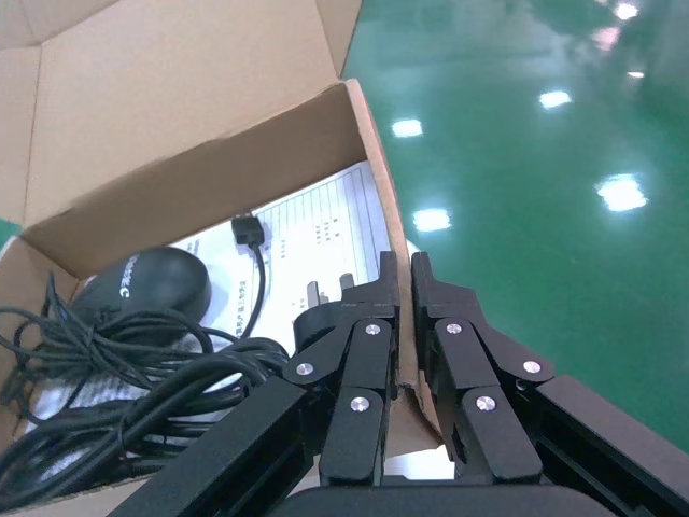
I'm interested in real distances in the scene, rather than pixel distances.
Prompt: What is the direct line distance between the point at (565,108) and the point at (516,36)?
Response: About 61 centimetres apart.

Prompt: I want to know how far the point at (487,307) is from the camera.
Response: 117 centimetres or so.

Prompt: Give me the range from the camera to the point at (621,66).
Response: I'd say 180 centimetres.

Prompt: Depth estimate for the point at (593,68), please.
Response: It's 181 centimetres away.

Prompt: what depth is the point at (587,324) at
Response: Its depth is about 109 centimetres.

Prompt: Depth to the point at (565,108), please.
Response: It's 167 centimetres away.

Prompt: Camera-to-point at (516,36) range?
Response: 208 centimetres.

